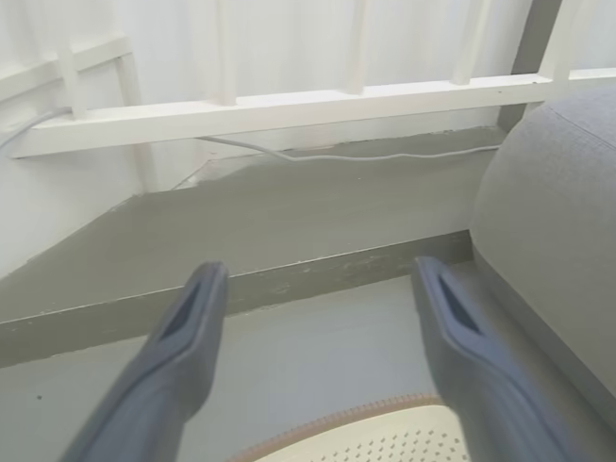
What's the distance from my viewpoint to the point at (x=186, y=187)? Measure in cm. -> ~89.6 cm
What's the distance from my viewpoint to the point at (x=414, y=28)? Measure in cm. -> ~98.8 cm
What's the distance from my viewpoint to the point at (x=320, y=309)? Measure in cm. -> ~74.0 cm
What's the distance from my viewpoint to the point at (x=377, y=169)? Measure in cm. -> ~95.2 cm
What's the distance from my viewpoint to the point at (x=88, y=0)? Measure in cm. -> ~65.6 cm
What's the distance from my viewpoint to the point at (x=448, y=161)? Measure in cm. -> ~99.0 cm
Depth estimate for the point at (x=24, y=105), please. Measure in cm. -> ~60.9 cm
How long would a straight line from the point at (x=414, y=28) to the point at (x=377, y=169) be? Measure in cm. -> ~32.4 cm
